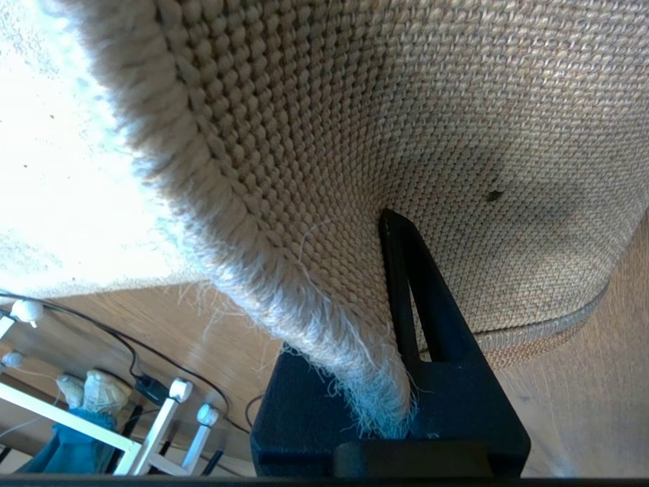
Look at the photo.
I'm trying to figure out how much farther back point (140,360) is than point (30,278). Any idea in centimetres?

About 29.6 centimetres.

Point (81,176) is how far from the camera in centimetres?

About 47.0 centimetres.

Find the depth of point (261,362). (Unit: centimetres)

About 84.7 centimetres.

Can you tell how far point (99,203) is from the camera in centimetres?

About 50.2 centimetres.

